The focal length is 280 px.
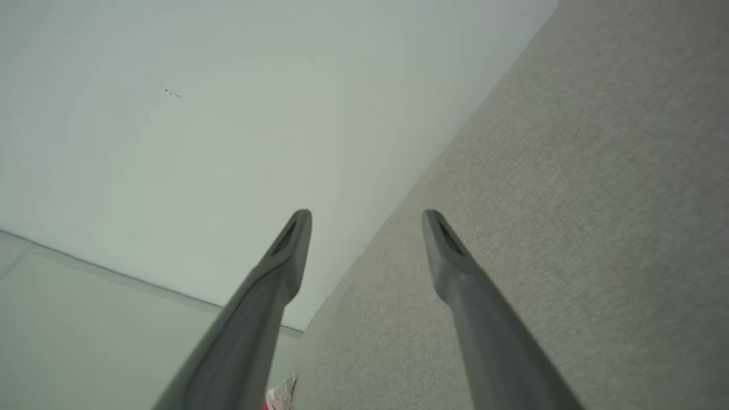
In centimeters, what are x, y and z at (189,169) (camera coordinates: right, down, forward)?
(-44.9, -8.2, 71.8)

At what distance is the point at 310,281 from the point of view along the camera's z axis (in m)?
0.93

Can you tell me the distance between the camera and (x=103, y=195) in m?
0.79

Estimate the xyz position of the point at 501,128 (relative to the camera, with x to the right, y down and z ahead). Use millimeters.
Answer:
(154, -80, 307)

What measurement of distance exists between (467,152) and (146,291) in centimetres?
119.9

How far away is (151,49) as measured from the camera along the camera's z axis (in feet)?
1.82

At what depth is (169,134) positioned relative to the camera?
664 millimetres

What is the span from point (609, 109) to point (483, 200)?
0.12 meters

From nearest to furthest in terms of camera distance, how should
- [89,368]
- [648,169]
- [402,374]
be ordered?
1. [648,169]
2. [402,374]
3. [89,368]

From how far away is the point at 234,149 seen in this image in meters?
0.67

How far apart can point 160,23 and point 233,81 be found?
0.17m

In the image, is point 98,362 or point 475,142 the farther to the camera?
point 98,362

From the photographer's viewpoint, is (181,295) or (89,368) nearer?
(89,368)

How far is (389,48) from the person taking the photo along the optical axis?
20.64 inches

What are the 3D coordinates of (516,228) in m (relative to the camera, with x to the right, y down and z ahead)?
(0.124, 0.021, 0.223)

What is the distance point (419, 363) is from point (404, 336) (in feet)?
0.13

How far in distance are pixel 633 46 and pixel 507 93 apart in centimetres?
14.2

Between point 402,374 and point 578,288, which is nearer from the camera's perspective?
point 578,288

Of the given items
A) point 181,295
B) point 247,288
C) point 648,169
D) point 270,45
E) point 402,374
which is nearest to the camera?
point 247,288

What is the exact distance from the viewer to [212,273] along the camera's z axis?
3.134 ft

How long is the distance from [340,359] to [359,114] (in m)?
0.46

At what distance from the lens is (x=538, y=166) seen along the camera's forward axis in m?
0.23

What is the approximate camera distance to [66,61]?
0.58 metres
